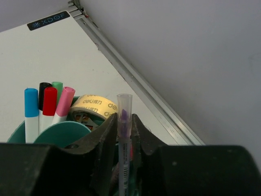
Query: Quick one: fingertip distance to the yellow tape roll at pixel 94,107? Answer in cm.
Result: 3.1 centimeters
